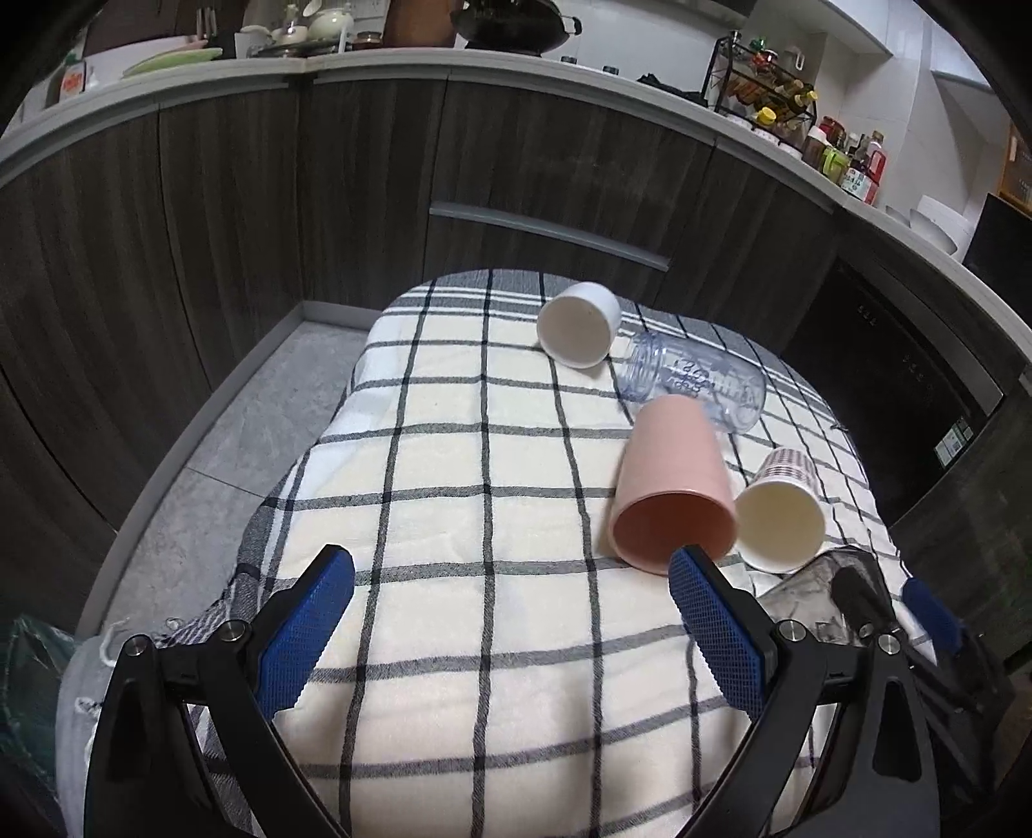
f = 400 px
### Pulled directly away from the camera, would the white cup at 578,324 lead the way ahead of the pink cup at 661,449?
yes

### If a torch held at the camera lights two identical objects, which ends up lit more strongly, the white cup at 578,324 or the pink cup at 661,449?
the pink cup

